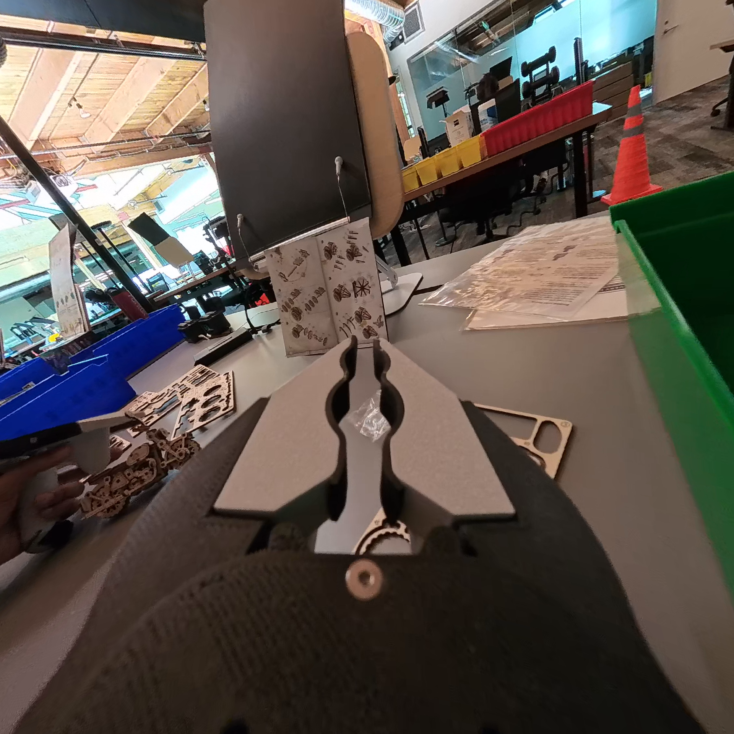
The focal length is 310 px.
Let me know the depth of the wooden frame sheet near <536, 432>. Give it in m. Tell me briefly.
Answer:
The depth is 0.214 meters.
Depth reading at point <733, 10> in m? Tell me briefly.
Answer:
The camera is 3.691 meters from point <733, 10>.
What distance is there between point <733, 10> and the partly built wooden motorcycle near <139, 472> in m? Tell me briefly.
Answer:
About 7.212 meters.
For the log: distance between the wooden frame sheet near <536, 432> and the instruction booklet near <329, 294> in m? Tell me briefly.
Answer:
Somewhere around 0.326 meters.
